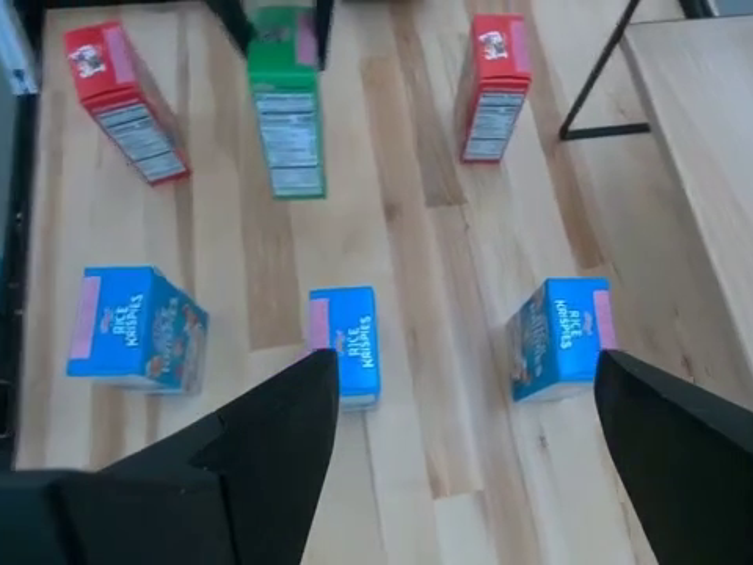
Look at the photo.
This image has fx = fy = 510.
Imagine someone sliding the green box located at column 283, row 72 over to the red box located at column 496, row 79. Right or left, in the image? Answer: right
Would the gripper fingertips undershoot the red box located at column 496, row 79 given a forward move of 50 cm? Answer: nope
